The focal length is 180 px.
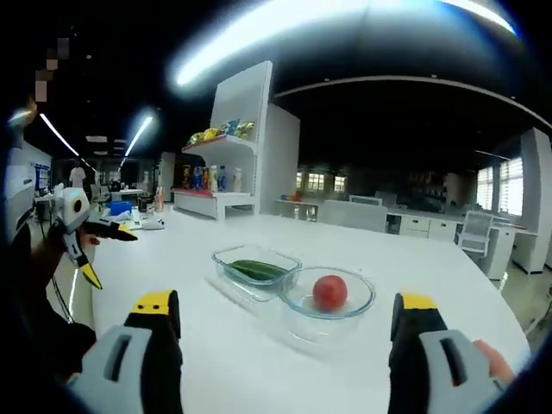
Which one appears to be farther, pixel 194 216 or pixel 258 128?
pixel 258 128

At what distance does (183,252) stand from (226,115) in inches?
55.16

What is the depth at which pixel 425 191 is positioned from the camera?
2.906 m

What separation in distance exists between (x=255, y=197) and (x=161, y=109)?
12.901 ft

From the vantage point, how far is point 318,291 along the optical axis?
1.011ft

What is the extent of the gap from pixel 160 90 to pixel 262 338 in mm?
4110

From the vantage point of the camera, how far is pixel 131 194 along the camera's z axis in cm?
453.0

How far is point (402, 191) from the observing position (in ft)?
10.379

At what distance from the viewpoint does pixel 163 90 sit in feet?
8.052

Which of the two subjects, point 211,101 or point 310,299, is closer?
point 310,299

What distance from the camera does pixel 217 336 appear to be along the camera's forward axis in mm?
215

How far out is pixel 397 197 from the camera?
10.601 feet

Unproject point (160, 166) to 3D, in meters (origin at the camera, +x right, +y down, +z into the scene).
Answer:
(-4.629, -1.536, 5.552)

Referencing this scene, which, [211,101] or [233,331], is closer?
[233,331]

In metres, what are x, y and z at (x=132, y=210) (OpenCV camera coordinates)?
(-1.316, 0.018, 1.168)

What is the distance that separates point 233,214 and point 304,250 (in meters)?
0.847

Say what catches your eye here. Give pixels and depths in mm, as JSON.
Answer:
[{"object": "bowl", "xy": [329, 293], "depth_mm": 296}, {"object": "cucumber container", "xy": [256, 271], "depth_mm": 406}]

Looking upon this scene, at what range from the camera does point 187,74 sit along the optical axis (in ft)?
5.856
